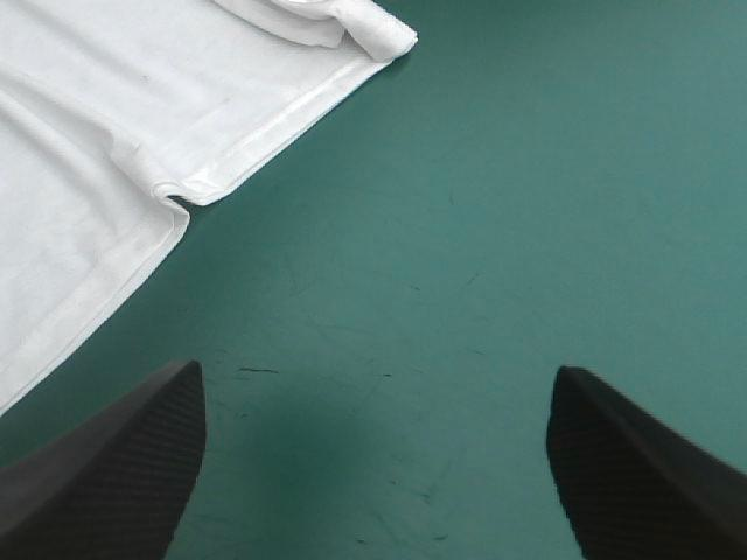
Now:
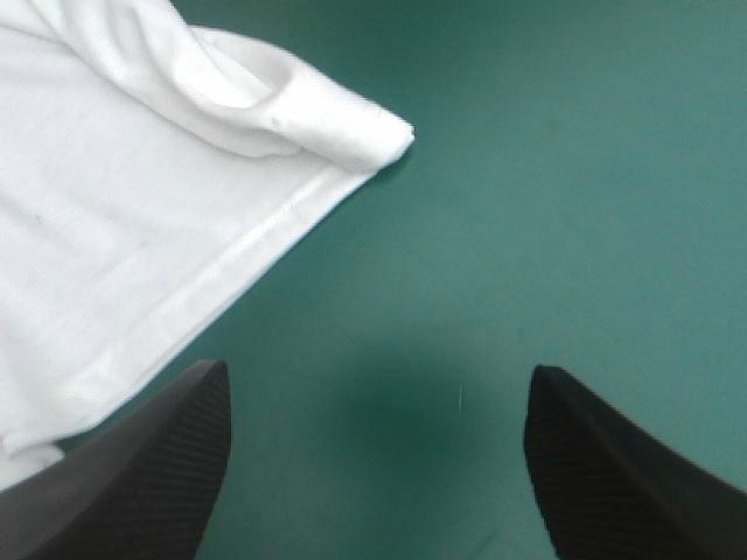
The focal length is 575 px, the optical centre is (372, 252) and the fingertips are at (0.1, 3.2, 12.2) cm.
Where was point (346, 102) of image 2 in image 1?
[376, 8]
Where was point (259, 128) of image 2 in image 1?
[325, 17]
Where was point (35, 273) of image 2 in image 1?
[144, 114]
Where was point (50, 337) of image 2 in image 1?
[160, 156]
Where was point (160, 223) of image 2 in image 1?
[238, 87]
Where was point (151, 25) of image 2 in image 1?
out of view
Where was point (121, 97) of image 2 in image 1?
[205, 2]
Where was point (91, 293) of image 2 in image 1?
[190, 129]
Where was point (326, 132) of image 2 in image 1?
[367, 23]
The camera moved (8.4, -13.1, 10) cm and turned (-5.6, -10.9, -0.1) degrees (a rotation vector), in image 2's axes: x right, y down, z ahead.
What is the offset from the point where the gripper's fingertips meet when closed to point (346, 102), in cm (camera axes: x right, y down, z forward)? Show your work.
Match in image 1: (376, 8)
Lens distortion: small
With the camera's turn undone = (376, 8) rotated by (5.6, 10.9, 0.1) degrees = (490, -67)
Parallax in y = -67 - 102 = -169 px
Pixels from centre = -67 - 252 = -319 px
Depth = (focal length · move down - pixels from centre · move ahead) / parallax = (575 · (-13.1) - (-319) · 10) / (-169) = (-7532.5 - (-3190)) / (-169) = -4342.5 / (-169) = 25.7 cm
Right of the camera = (x - centre x) · depth / focal length = (346 - 372) · 25.7 / 575 = -1.2 cm
Down from the camera = (y - centre y) · depth / focal length = (102 - 252) · 25.7 / 575 = -6.7 cm
Offset = (right, down, depth) - fingertips = (-1.2, -6.7, 25.7) - (0.1, 3.2, 12.2) = (-1.3, -9.9, 13.5) cm
Between the fingers? no
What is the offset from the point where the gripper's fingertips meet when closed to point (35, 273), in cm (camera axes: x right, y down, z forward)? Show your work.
Match in image 1: (144, 114)
Lens distortion: small
With the camera's turn undone = (144, 114) rotated by (5.6, 10.9, 0.1) degrees = (259, 62)
Parallax in x = 259 - 35 = 224 px
Pixels from centre = 259 - 372 = -113 px
Depth = (focal length · move right - pixels from centre · move ahead) / parallax = (575 · 8.4 - (-113) · 10) / 224 = (4830 - (-1130)) / 224 = 5960 / 224 = 26.6 cm
Right of the camera ≈ -15.4 cm
Down from the camera ≈ 0.9 cm
Offset = (right, down, depth) - fingertips = (-15.4, 0.9, 26.6) - (0.1, 3.2, 12.2) = (-15.5, -2.3, 14.4) cm
Between the fingers? no
